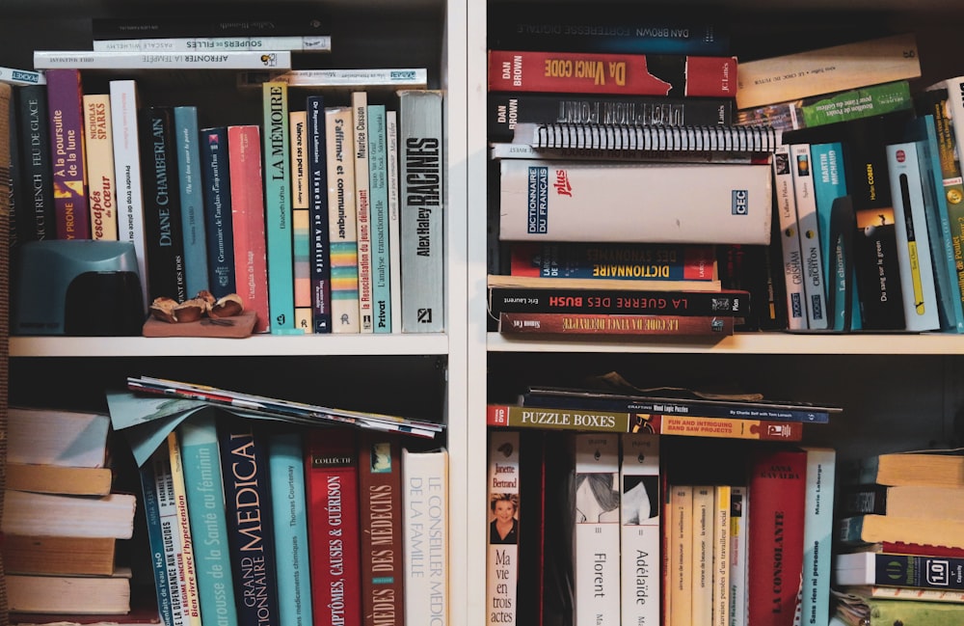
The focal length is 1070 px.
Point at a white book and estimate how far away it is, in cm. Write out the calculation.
Position in the image: (634, 202)
Edges: (499, 200), (771, 204)
Size in the image = sqrt((771 - 499)**2 + (204 - 200)**2) = 272 px
Actual size ~ 24.2 cm
Distance from the camera = focal length * actual size / size in the image = 1070 * 24.2 / 272 = 95.2 cm
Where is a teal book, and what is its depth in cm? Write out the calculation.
Position in the image: (279, 207)
Edges: (275, 82), (282, 333)
Size in the image = sqrt((282 - 275)**2 + (333 - 82)**2) = 251 px
Actual size ~ 23.1 cm
Distance from the camera = focal length * actual size / size in the image = 1070 * 23.1 / 251 = 98.5 cm
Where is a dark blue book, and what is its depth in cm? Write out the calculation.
Position in the image: (319, 217)
Edges: (315, 95), (323, 331)
Size in the image = sqrt((323 - 315)**2 + (331 - 95)**2) = 236 px
Actual size ~ 21.7 cm
Distance from the camera = focal length * actual size / size in the image = 1070 * 21.7 / 236 = 98.4 cm
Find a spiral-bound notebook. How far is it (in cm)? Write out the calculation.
Position in the image: (647, 137)
Edges: (516, 135), (780, 139)
Size in the image = sqrt((780 - 516)**2 + (139 - 135)**2) = 264 px
Actual size ~ 23.3 cm
Distance from the camera = focal length * actual size / size in the image = 1070 * 23.3 / 264 = 94.4 cm
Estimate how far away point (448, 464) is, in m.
0.98
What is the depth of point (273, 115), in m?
0.98
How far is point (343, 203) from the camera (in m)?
0.99
